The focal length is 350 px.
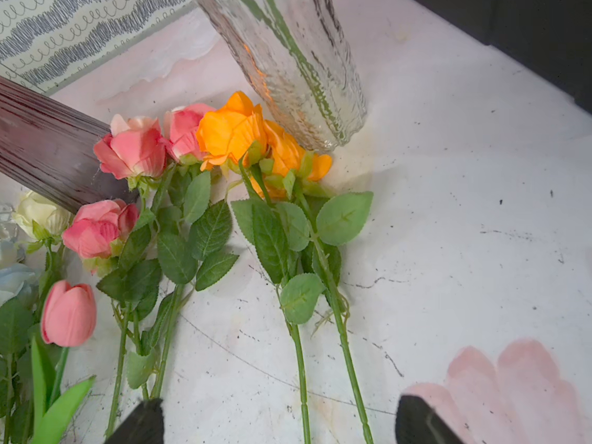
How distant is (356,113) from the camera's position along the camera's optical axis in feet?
1.00

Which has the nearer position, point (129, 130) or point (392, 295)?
point (392, 295)

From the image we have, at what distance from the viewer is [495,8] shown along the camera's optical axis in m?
0.26

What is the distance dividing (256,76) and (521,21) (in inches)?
7.32

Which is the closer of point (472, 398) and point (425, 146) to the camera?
point (472, 398)

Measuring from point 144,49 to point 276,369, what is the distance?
43.3cm

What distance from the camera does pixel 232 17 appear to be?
0.629 feet

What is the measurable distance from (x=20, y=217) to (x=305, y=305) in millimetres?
341

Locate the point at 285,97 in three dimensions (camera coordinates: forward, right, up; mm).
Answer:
(257, -8, 85)

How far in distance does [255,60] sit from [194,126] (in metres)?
0.14

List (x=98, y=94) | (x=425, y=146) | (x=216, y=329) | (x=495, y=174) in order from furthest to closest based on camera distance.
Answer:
(x=98, y=94) > (x=216, y=329) > (x=425, y=146) > (x=495, y=174)

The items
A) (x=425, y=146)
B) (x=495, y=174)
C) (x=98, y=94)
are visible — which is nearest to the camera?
(x=495, y=174)

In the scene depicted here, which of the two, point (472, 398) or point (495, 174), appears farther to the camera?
point (495, 174)

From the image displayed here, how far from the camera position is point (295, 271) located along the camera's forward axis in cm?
30.0

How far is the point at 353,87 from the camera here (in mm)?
279

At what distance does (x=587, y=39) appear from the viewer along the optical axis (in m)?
0.22

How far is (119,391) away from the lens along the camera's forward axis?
34.0 centimetres

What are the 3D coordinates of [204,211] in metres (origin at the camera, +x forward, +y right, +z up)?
(0.347, -0.092, 0.010)

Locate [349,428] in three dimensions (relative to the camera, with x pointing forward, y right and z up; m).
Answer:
(0.266, 0.039, -0.142)

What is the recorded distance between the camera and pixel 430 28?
33.0 centimetres

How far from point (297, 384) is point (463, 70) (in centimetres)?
28.2

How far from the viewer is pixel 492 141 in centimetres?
28.4

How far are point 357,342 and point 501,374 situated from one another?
3.78 inches
